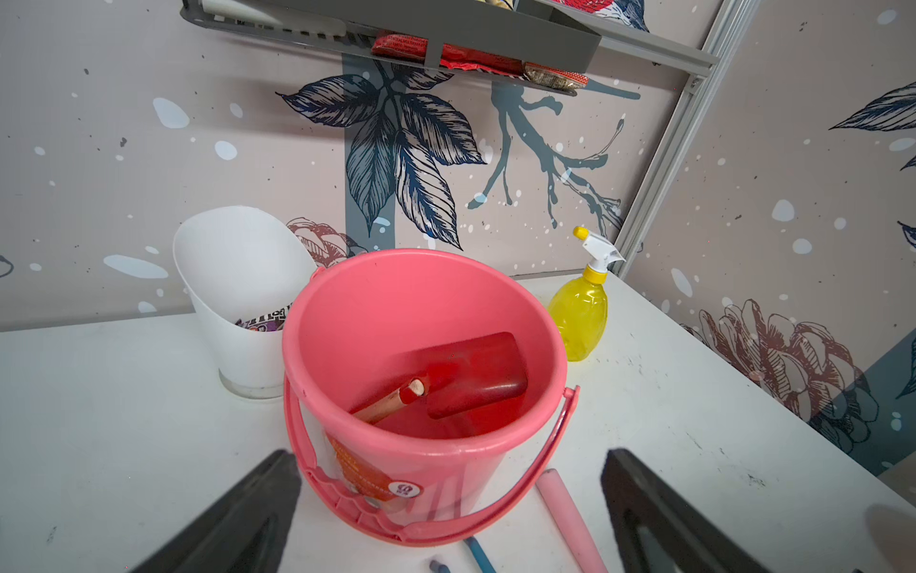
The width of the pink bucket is 9 inches.
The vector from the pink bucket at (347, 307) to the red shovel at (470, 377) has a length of 5 inches.
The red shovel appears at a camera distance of 11 inches.
